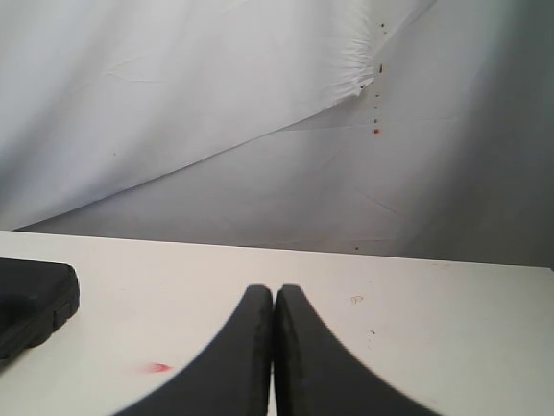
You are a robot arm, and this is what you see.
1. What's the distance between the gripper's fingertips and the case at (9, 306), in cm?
44.0 cm
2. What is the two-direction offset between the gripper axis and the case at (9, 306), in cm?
25.3 cm to the left and 18.0 cm down
